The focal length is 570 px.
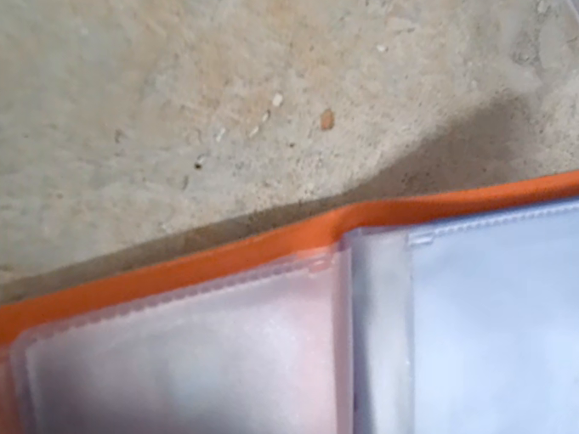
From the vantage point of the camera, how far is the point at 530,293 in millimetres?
116

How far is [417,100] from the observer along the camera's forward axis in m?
0.125

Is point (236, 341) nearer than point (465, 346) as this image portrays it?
Yes

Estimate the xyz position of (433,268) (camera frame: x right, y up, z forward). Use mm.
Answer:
(27, -10, 108)

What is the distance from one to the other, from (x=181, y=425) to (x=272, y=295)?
2.5 cm

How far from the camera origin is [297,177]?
0.106m

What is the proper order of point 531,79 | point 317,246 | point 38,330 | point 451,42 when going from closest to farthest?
point 38,330, point 317,246, point 451,42, point 531,79

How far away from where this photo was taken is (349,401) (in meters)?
0.107

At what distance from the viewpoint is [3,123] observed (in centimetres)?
7.5

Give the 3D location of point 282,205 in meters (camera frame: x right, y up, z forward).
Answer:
(-0.002, 0.001, 0.105)

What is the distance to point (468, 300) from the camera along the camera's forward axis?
0.111m

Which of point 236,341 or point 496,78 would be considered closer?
point 236,341

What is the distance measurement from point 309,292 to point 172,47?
44 millimetres

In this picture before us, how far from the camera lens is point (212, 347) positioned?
9.0 centimetres

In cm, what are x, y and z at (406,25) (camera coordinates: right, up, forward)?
(2.4, 3.6, 12.1)

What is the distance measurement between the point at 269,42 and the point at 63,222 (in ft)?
0.146

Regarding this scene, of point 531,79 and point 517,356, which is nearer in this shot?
point 517,356

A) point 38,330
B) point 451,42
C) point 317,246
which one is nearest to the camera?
point 38,330

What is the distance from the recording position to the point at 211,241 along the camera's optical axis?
96 millimetres

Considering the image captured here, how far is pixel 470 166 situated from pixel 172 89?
8.0 cm

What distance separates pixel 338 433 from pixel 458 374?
27 millimetres

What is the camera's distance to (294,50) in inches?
4.07
